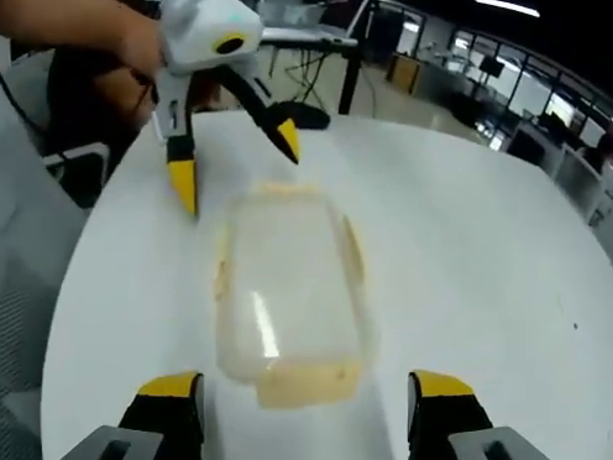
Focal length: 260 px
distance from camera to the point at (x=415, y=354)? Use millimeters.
170

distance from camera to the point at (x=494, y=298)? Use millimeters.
219

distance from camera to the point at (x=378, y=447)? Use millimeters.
119

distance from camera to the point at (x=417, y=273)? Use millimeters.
227

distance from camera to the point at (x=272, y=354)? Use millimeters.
158

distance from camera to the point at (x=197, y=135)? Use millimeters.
357

